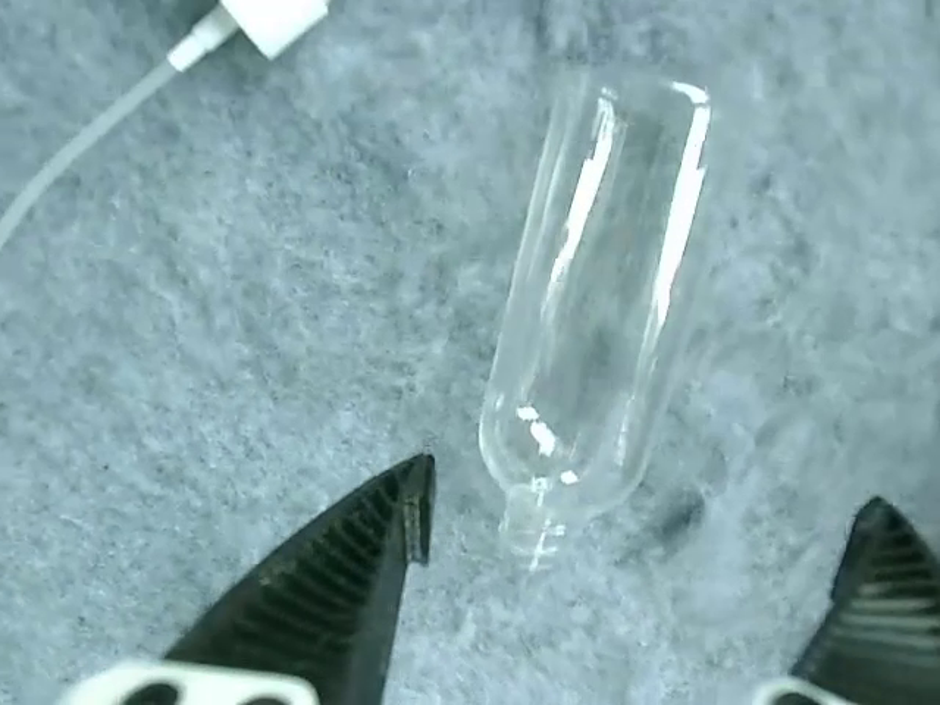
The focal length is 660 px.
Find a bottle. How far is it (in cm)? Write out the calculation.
Position in the image: (608, 270)
Opposite edges: (538, 567), (654, 79)
Size in pixels = sqrt((654 - 538)^2 + (567 - 79)^2) = 502 px
Physical size: about 13.2 cm
Distance = focal length * physical size / size in pixels = 660 * 13.2 / 502 = 17.4 cm
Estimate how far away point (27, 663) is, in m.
0.186
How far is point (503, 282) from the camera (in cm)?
16.8
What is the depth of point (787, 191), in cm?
16.7
